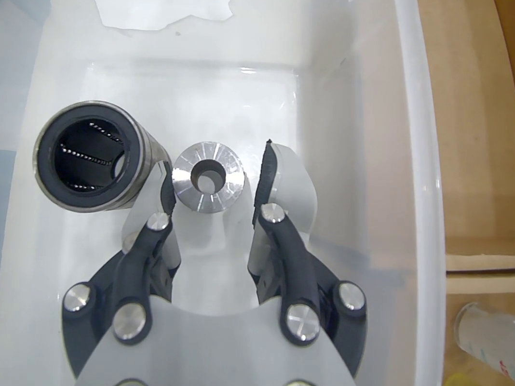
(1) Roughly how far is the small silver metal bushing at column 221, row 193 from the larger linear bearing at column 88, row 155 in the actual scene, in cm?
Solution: I get 7.5 centimeters.
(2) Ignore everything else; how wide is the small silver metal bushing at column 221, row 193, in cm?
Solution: That'd be about 3.8 centimeters.
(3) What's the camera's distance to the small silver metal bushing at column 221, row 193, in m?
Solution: Depth: 0.120 meters.
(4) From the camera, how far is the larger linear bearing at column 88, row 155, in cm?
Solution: It's about 12.5 centimeters away.
